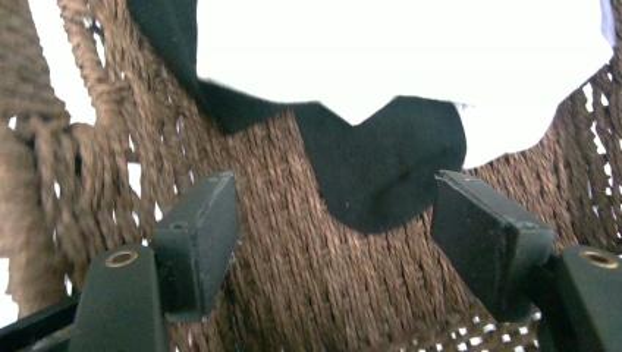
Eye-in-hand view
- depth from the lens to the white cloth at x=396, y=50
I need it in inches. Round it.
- 6 in or so.
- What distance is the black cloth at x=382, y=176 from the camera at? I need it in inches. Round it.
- About 7 in.
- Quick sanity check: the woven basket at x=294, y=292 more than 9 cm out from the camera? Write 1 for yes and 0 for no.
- 1
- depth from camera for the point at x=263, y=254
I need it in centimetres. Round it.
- The depth is 18 cm.
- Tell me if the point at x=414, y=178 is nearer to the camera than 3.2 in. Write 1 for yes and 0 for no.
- 0
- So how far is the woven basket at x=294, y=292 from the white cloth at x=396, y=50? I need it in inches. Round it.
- approx 6 in
